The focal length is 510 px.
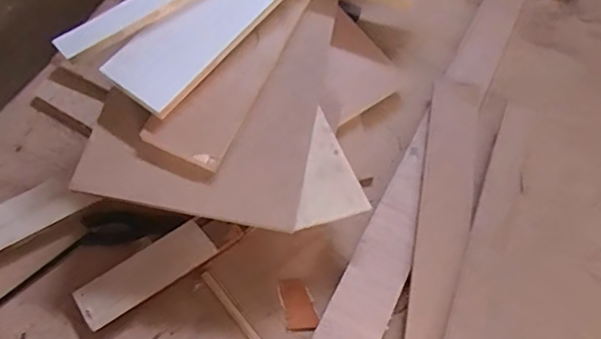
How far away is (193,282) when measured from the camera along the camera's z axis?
69.6 centimetres

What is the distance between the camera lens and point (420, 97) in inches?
32.58

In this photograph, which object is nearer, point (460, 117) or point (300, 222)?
point (300, 222)

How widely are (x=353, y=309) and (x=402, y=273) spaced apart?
84 mm

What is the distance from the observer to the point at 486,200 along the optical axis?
0.749 m

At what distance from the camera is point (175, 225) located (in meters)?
0.721

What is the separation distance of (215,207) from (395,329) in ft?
0.938

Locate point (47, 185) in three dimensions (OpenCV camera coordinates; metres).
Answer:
(-0.372, 0.024, 0.735)

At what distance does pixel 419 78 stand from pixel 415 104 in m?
0.048

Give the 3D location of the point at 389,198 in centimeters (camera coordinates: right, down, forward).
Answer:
(12.7, 4.3, 74.6)

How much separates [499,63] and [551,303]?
381 millimetres

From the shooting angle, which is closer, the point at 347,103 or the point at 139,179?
the point at 139,179

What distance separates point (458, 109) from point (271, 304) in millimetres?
416

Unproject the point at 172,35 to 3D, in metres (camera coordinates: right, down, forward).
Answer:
(-0.191, -0.199, 0.763)

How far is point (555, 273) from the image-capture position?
28.18 inches

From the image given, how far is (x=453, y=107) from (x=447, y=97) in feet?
0.066

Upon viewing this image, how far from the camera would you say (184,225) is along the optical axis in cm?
71.5

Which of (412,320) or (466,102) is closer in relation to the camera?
(412,320)

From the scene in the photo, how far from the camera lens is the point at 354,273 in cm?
69.8

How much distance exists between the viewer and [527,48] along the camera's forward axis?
0.852m

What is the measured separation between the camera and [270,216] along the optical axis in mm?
680
